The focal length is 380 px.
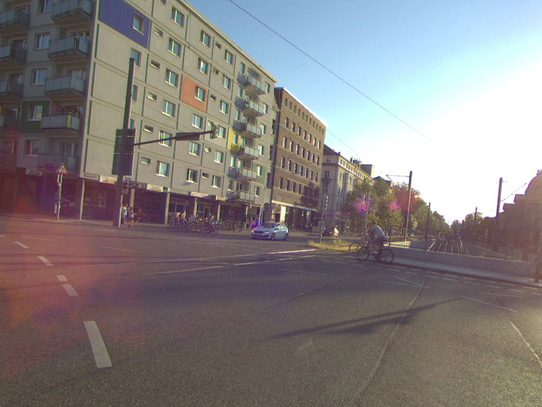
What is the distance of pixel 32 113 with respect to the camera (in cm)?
3310

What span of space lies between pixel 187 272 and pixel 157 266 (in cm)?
104

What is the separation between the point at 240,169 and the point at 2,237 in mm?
40083

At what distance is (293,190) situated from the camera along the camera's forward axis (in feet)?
215

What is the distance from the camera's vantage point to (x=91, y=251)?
34.7ft

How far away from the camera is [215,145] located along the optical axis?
45.0 metres

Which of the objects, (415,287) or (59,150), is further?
(59,150)

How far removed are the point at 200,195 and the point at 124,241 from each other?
2886 centimetres

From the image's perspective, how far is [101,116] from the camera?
31378 millimetres

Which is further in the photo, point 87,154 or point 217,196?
point 217,196

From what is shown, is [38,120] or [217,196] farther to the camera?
[217,196]

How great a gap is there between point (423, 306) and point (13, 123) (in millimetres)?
36295

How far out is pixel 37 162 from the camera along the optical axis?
30.8 metres

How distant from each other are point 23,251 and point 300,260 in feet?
27.3

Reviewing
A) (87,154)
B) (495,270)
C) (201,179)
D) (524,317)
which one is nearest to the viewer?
(524,317)

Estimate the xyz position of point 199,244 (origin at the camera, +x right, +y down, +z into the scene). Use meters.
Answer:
(-3.01, 1.68, 16.38)

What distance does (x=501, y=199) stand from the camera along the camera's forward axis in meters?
33.1

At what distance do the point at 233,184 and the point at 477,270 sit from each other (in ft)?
116

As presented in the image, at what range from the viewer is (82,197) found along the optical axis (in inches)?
1358

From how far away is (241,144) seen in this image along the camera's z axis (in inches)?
2008

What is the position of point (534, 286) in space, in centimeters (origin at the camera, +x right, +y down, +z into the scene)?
(1004, 303, 1383)

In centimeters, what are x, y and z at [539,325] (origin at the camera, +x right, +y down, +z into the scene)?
(502, 220, 674)

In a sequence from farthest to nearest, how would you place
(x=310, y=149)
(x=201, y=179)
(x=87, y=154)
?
1. (x=310, y=149)
2. (x=201, y=179)
3. (x=87, y=154)
